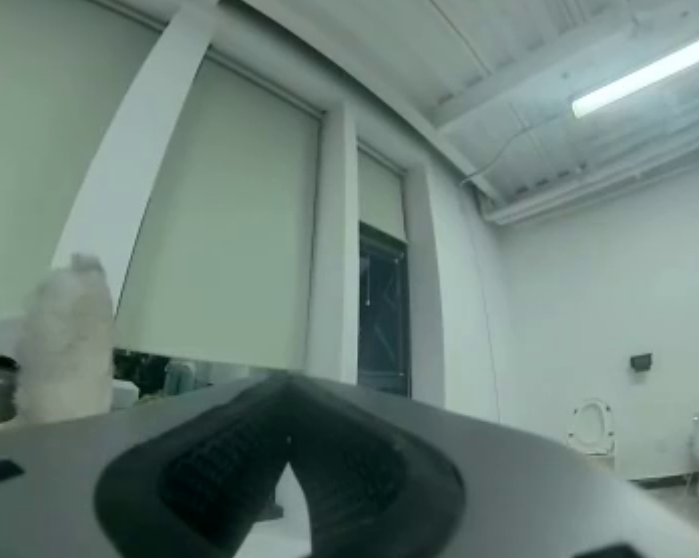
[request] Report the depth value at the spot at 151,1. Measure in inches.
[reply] The spot at 151,1 sits about 32.5 inches away.
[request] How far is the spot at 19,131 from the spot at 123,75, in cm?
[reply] It's about 49.1 centimeters.
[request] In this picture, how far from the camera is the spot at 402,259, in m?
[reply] Roughly 2.082 meters from the viewpoint.
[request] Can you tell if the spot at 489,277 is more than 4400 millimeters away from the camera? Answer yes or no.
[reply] No.
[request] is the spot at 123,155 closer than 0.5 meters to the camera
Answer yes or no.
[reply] No.
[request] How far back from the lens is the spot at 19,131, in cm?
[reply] It's about 56.1 centimeters away.
